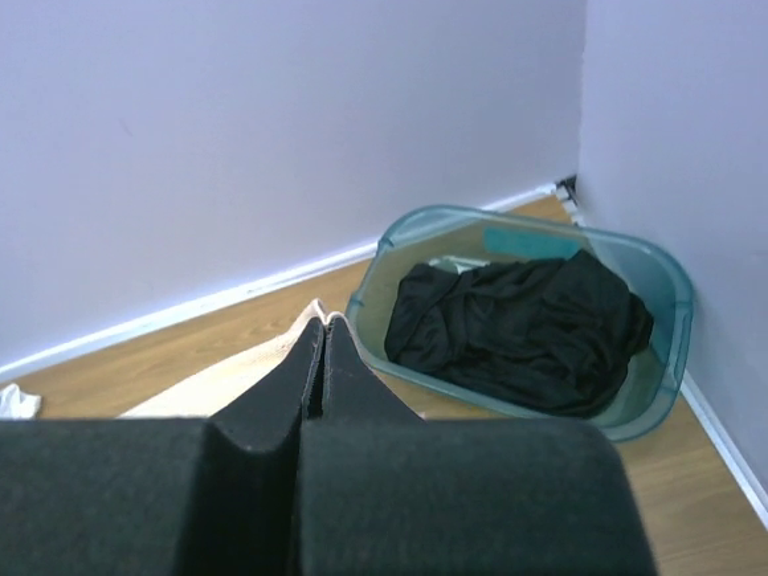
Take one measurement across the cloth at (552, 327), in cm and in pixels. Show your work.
Actual size ≈ 30.0 cm
Opposite edges: (400, 282), (636, 353)
Size in pixels = √((636 − 400)² + (353 − 282)²) = 246 px
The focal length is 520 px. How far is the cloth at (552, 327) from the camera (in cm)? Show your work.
Distance = focal length × actual size / size in pixels = 520 × 30.0 / 246 = 63.4 cm
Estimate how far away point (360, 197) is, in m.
0.747
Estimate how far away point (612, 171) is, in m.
0.661
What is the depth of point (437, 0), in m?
0.547
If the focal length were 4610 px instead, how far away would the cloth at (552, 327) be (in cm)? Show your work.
Distance = focal length × actual size / size in pixels = 4610 × 30.0 / 246 = 562.2 cm
